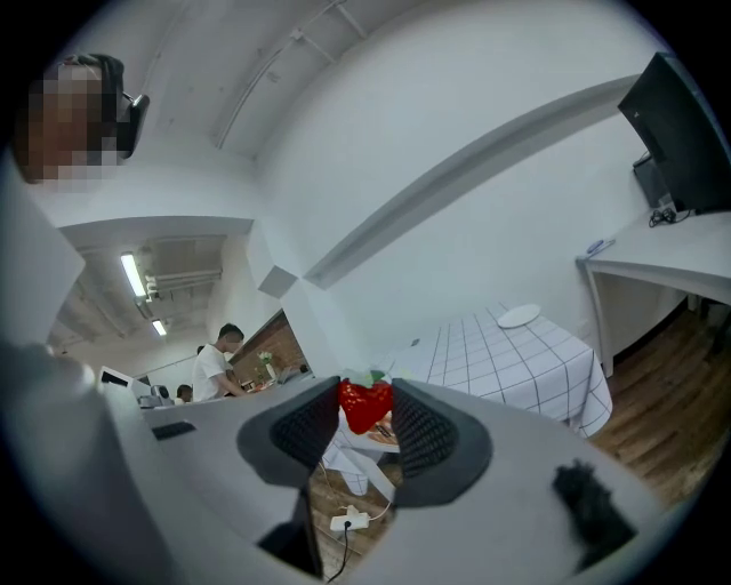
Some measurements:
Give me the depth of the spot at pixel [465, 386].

Approximately 33.5 cm.

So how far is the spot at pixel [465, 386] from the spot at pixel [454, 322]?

Approximately 54.2 cm.

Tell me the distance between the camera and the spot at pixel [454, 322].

Approximately 82.5 cm.

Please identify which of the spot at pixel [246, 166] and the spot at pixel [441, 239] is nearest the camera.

The spot at pixel [441, 239].

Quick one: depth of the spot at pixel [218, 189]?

Approximately 111.9 cm.

